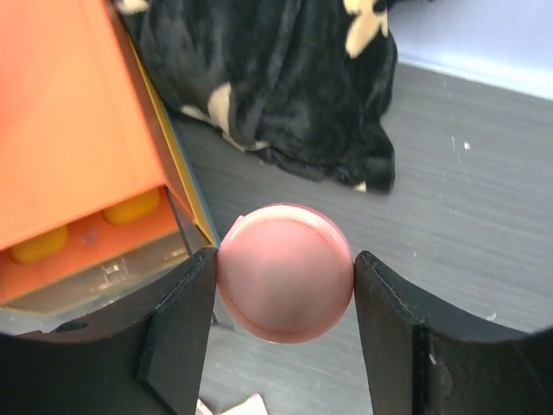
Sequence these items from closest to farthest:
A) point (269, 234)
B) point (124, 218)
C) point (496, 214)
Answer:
point (269, 234) < point (124, 218) < point (496, 214)

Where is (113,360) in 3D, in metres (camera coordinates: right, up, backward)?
(-0.027, -0.025, -0.062)

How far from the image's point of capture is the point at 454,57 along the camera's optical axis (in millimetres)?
496

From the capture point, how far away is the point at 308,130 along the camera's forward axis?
0.389 metres

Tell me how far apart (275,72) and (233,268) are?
0.809ft

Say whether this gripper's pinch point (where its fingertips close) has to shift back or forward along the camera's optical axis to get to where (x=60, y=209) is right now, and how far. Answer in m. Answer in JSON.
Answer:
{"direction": "forward", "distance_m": 0.077}

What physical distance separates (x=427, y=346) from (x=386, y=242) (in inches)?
14.59

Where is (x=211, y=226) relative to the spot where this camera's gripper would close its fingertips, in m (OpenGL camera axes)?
(-0.076, -0.002, -0.277)

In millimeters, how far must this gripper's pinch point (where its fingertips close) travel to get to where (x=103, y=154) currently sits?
152

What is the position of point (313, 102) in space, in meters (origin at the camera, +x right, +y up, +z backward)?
(0.037, 0.103, -0.368)

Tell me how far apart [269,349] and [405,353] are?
0.336 meters

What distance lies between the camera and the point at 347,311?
1.311ft

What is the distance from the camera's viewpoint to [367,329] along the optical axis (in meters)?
0.118

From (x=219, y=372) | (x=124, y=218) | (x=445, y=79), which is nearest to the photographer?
(x=124, y=218)

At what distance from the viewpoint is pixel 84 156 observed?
23.9 cm

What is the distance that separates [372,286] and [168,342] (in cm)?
5.9

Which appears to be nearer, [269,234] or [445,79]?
[269,234]

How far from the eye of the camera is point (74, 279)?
0.297 m

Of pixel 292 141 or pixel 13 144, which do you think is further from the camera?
pixel 292 141

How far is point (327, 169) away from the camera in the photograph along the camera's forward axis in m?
0.436

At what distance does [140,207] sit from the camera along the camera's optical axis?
0.294m

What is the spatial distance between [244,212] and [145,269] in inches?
5.96

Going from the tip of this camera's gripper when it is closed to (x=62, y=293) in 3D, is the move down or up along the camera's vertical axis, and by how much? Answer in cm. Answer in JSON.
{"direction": "down", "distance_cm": 5.0}

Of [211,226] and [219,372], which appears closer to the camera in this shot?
[219,372]

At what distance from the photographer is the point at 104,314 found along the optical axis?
8.5cm

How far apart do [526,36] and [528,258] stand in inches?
10.54

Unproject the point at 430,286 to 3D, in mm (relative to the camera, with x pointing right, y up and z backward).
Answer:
(170, -87, -403)
